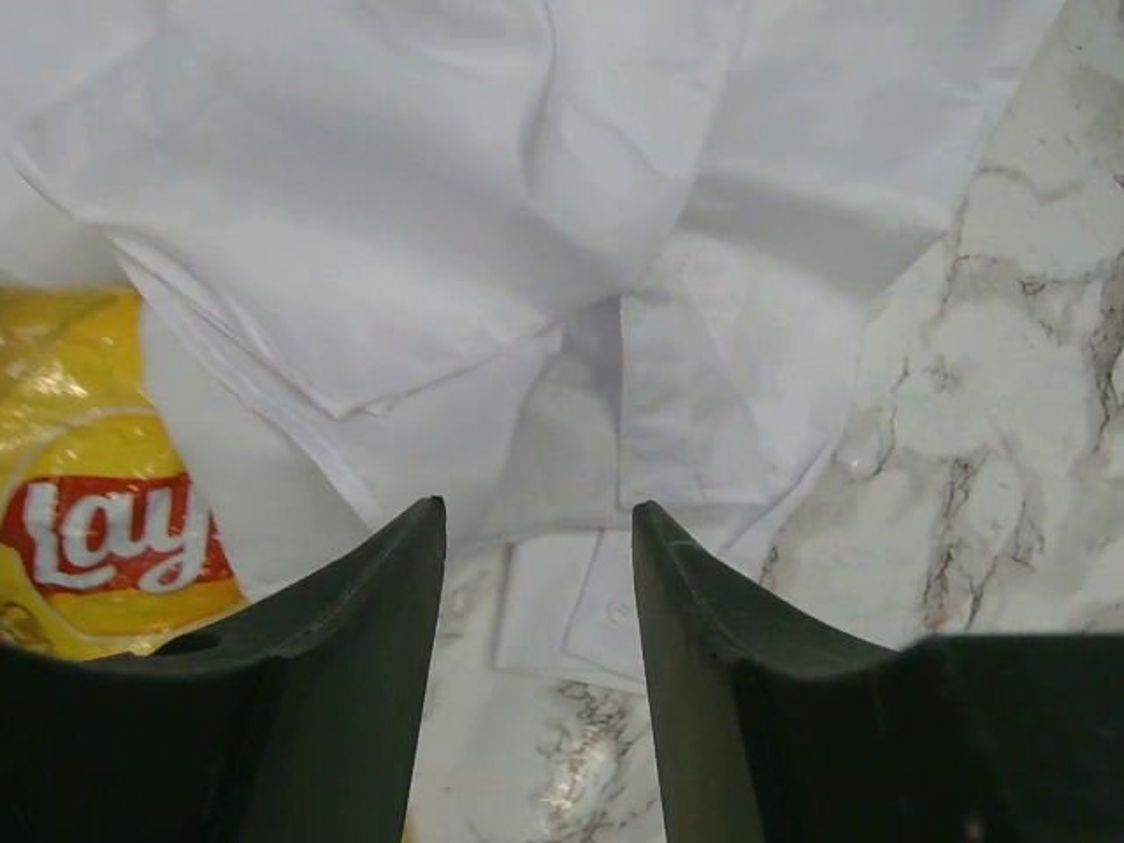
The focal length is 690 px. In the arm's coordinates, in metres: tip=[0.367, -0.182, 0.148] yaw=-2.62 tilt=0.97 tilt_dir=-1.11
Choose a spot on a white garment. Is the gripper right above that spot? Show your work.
White garment: pixel (369, 201)
Going straight down, the gripper lands at: (523, 507)
Offset right in the picture ≈ -0.051 m
Offset up in the picture ≈ 0.100 m
Picture right, in the arm's axes = (cos(yaw), sin(yaw)) = (cos(-2.62), sin(-2.62)) = (-0.867, -0.498)
Picture up, in the arm's axes = (-sin(yaw), cos(yaw)) = (0.498, -0.867)
Move = offset right · picture right + offset up · picture up = -0.051 · (-0.867, -0.498) + 0.100 · (0.498, -0.867) = (0.094, -0.061) m
New position = tip + move = (0.367, -0.182) + (0.094, -0.061) = (0.461, -0.243) m
Length of the move = √(0.094² + (-0.061)²) = 0.112 m
Lined up (within 0.02 m)? 0.112 ≥ 0.02, so no
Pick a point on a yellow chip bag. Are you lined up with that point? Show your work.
Yellow chip bag: pixel (115, 566)
Going straight down, the gripper lands at: (523, 507)
Offset right in the picture ≈ -0.134 m
Offset up in the picture ≈ -0.019 m
Picture right, in the arm's axes = (cos(yaw), sin(yaw)) = (cos(-2.62), sin(-2.62)) = (-0.867, -0.498)
Picture up, in the arm's axes = (-sin(yaw), cos(yaw)) = (0.498, -0.867)
Move = offset right · picture right + offset up · picture up = -0.134 · (-0.867, -0.498) + (-0.019) · (0.498, -0.867) = (0.107, 0.083) m
New position = tip + move = (0.367, -0.182) + (0.107, 0.083) = (0.474, -0.099) m
Length of the move = √(0.107² + 0.083²) = 0.135 m
Lined up (within 0.02 m)? 0.135 ≥ 0.02, so no
